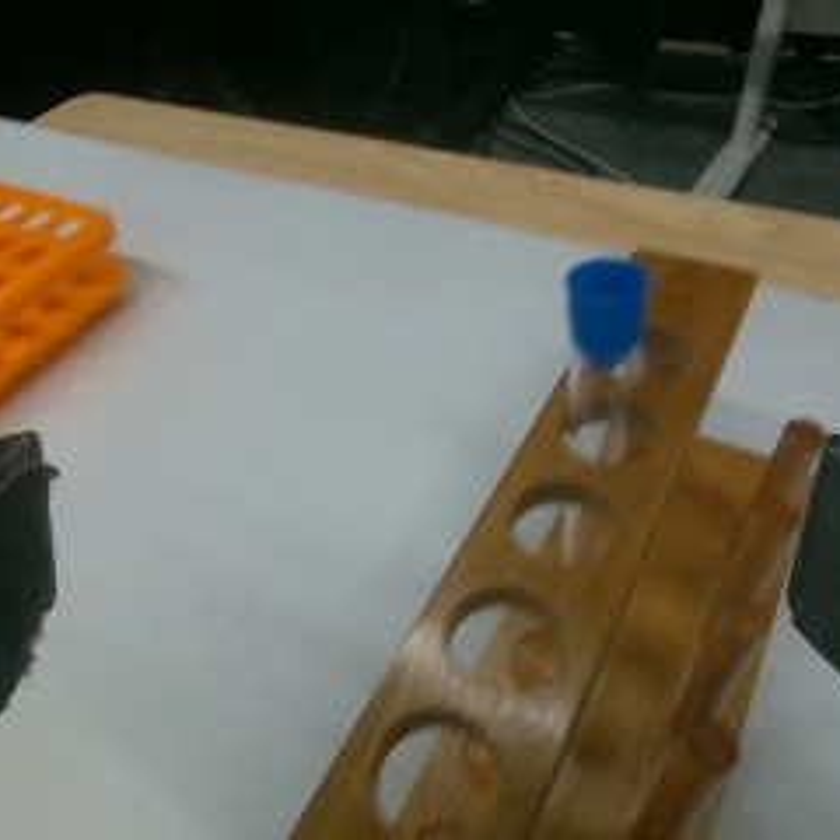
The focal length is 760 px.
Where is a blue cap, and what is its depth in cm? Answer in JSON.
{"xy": [607, 281], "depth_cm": 15.3}
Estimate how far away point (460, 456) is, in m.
0.290
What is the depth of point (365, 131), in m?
1.575
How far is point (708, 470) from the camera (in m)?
0.248
